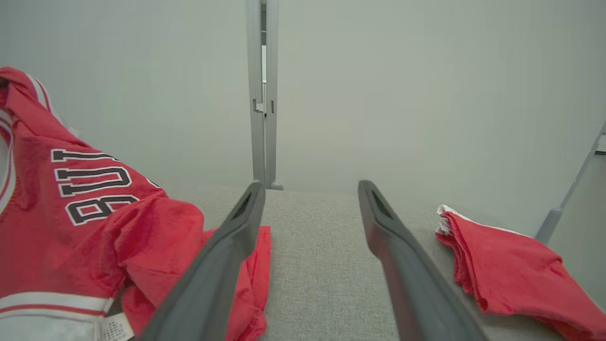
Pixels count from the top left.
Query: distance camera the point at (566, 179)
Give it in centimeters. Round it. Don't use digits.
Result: sixty-nine centimetres
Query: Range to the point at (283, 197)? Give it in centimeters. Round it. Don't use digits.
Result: forty-four centimetres
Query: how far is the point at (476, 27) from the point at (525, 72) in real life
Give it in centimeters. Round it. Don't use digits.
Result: eighteen centimetres
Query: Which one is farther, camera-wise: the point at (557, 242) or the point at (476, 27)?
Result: the point at (557, 242)
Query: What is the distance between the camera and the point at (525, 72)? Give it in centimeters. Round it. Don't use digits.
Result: fifty-nine centimetres
